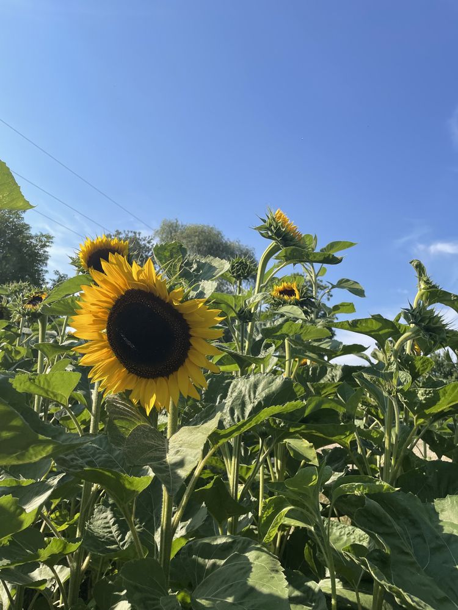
> Please work out how wide the sunflower near (145, 334) is. Report lengths in centimetres. Tell me briefly.
18.4 cm wide.
> Find the depth of the thin stalk near (168, 499). Report lengths in centimetres. Tell me briefly.
Around 90.8 cm.
> what depth is the sunflower near (145, 334) at
Report lengths in centimetres. Answer in a sentence.
That's 105.9 cm.
> Not the pixel distance, the real one: how far is the sunflower stem near (85, 502) from the thin stalk near (168, 499), in centimetres? Answer in a sentence.
They're about 21.3 cm apart.
